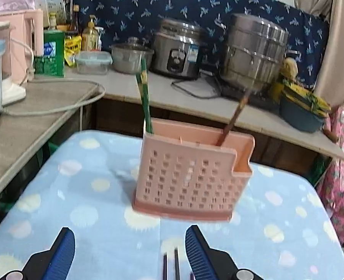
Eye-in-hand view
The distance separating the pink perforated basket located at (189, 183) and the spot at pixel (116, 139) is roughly two hundred eighty-one millimetres.
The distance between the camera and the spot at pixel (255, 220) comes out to four hundred twenty-six millimetres.
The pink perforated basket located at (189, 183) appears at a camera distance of three hundred fifty-seven millimetres.
